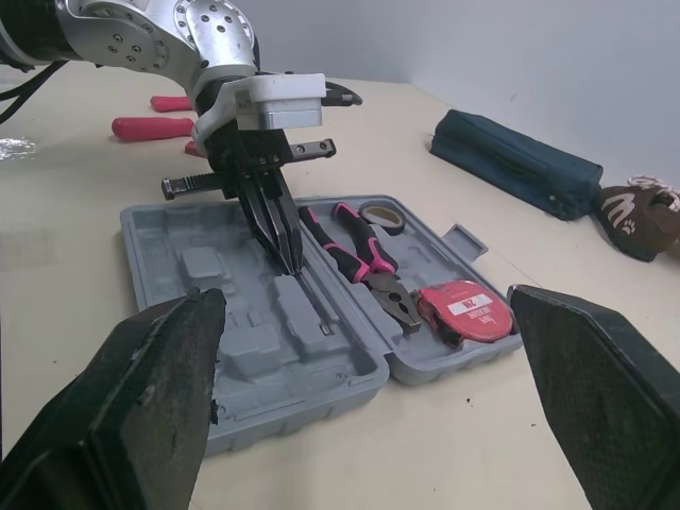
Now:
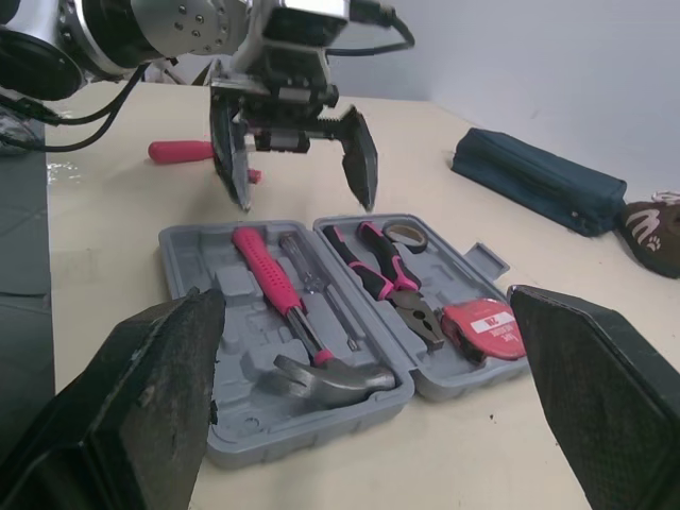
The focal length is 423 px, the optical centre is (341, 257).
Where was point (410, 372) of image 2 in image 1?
[385, 356]
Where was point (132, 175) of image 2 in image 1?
[94, 153]
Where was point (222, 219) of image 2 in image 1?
[189, 199]
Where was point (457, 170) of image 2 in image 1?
[435, 153]
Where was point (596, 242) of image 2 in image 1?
[573, 226]
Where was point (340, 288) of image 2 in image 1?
[313, 270]
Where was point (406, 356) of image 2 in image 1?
[381, 340]
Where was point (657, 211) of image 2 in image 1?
[632, 195]
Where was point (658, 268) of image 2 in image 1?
[632, 251]
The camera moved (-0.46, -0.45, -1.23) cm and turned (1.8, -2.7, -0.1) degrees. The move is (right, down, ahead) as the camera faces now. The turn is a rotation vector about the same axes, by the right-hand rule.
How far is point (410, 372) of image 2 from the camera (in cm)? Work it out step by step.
Match in image 1: (385, 356)
Lens distortion: small
Corrected for the turn = (385, 356) rotated by (-1.8, 2.7, 0.1) degrees = (406, 371)
Parallax in x = 406 − 410 = -4 px, too small to triangulate
Estimated depth ≈ 26.1 cm
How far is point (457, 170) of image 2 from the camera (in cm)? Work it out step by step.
Match in image 1: (435, 153)
Lens distortion: small
Corrected for the turn = (435, 153) rotated by (-1.8, 2.7, 0.1) degrees = (456, 166)
Parallax in y = 166 − 170 = -4 px, too small to triangulate
Estimated depth ≈ 65.0 cm
